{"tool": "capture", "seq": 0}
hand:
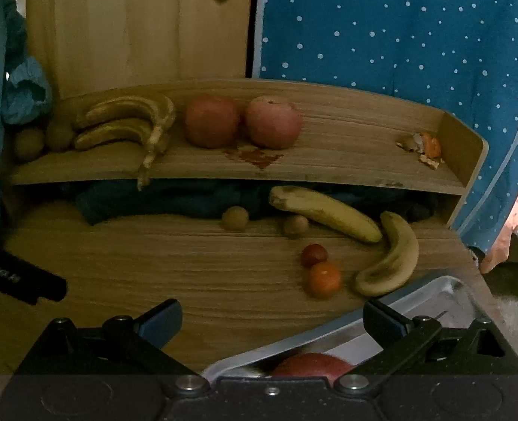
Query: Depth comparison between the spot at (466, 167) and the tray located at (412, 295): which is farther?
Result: spot at (466, 167)
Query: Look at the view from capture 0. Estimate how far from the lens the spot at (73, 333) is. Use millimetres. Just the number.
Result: 67
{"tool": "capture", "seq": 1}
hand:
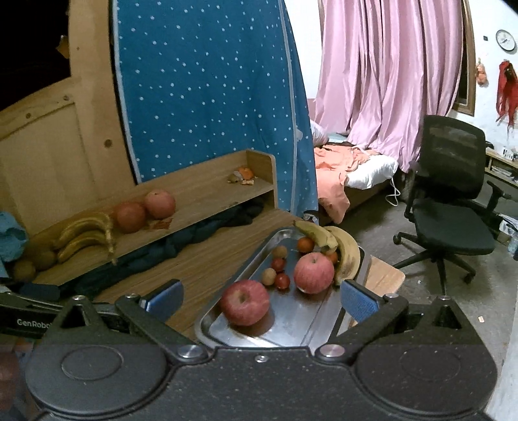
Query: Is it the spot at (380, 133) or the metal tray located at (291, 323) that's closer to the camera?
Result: metal tray located at (291, 323)
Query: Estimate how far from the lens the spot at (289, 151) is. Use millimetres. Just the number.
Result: 657
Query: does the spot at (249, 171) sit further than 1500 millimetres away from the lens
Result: No
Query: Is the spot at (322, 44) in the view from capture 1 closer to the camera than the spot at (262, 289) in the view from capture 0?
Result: No
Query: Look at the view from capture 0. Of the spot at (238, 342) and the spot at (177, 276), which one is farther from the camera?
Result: spot at (177, 276)
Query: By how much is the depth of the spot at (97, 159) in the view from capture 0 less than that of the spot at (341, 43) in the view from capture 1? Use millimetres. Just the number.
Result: 1652
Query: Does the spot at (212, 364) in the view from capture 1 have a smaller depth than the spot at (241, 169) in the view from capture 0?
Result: Yes
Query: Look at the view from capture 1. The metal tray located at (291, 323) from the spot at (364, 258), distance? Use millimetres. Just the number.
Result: 186
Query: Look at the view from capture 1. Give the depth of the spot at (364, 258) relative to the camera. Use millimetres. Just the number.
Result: 414
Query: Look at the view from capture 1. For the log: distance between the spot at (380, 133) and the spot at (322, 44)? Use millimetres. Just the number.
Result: 1253
